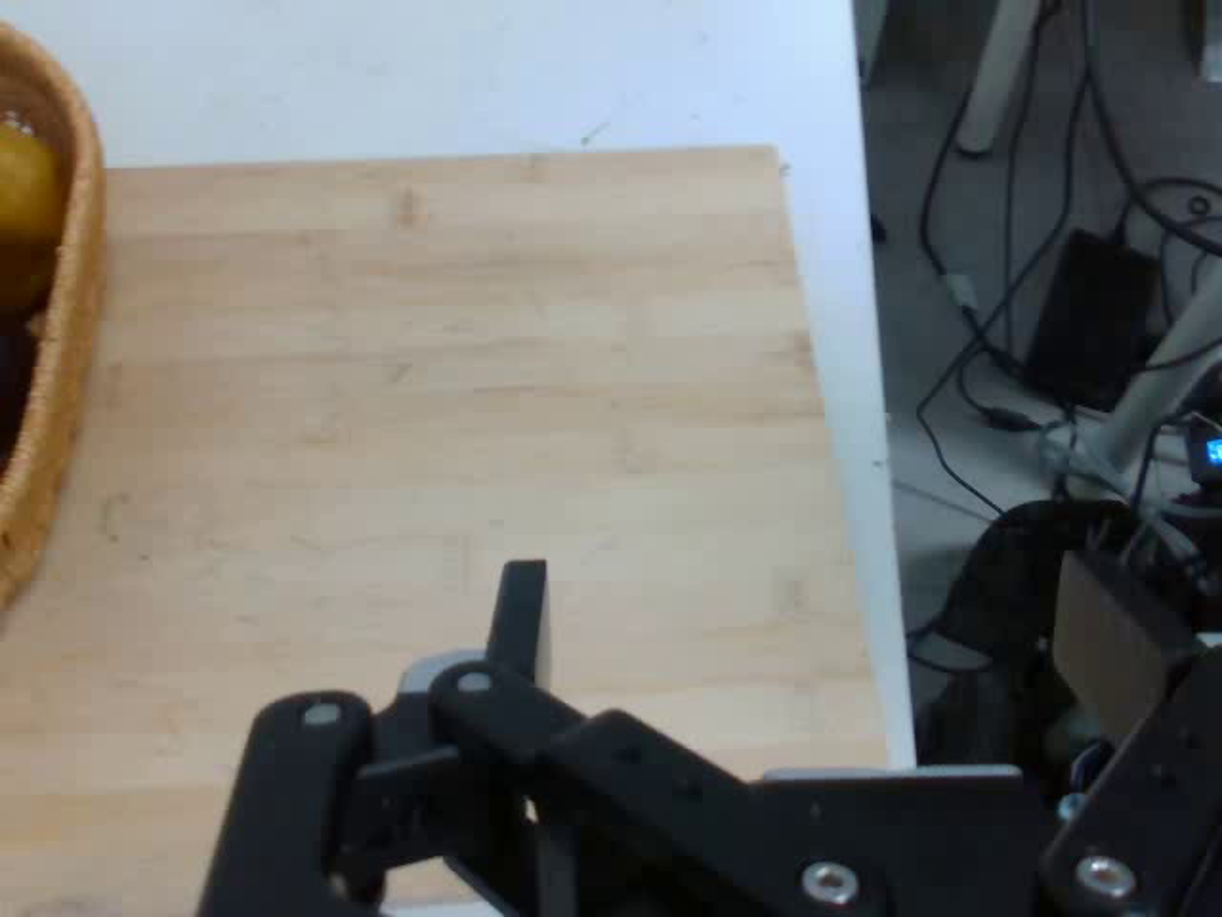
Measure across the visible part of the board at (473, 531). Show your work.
Actual size ≈ 33.0 cm
Opposite edges: (48, 545), (844, 520)
Apparent size = √((844 − 48)² + (545 − 520)²) = 796 px
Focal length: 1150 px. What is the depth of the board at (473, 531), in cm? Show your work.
Distance from the camera = focal length × actual size / apparent size = 1150 × 33.0 / 796 = 47.7 cm
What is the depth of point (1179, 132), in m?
1.466
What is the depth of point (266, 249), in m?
0.558
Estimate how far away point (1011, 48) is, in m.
1.266
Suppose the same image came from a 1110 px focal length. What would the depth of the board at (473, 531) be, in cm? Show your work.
Distance from the camera = focal length × actual size / apparent size = 1110 × 33.0 / 796 = 46.0 cm
